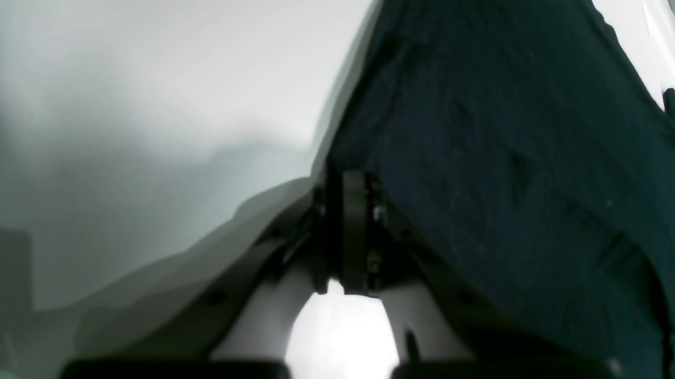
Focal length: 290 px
From the viewpoint of this photo, the spot at pixel (301, 51) is 0.129 metres away.
The distance from the camera to the spot at pixel (133, 89) is 0.101 metres.
The distance between the lens and the spot at pixel (119, 176) is 0.098 metres.
In camera coordinates, the spot at pixel (105, 131) has a depth of 0.097 metres.
The camera is separated from the spot at pixel (155, 171) by 0.102 metres.
The spot at pixel (99, 118) has a depth from the camera of 0.097 metres.
From where the picture was taken, the spot at pixel (178, 76) is about 0.107 metres away.
